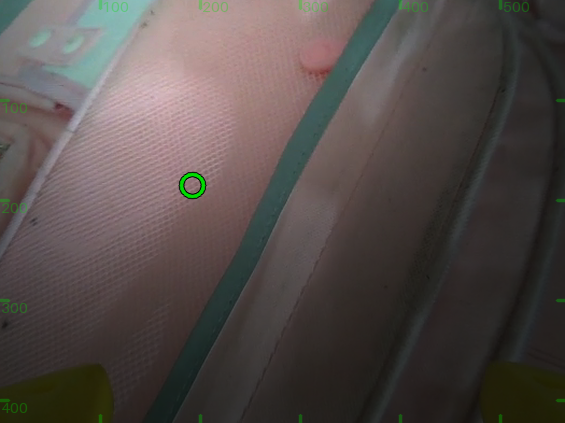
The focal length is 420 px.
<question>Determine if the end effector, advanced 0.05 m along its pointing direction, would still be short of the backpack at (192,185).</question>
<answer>Yes</answer>
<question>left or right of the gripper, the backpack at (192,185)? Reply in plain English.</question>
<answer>Left!</answer>
